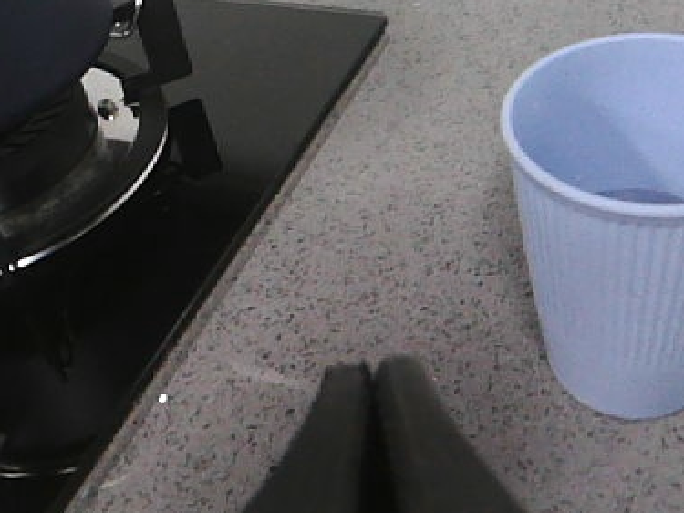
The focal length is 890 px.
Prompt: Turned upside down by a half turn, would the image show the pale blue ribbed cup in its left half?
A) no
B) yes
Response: B) yes

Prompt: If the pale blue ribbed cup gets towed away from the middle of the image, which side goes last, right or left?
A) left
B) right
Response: A) left

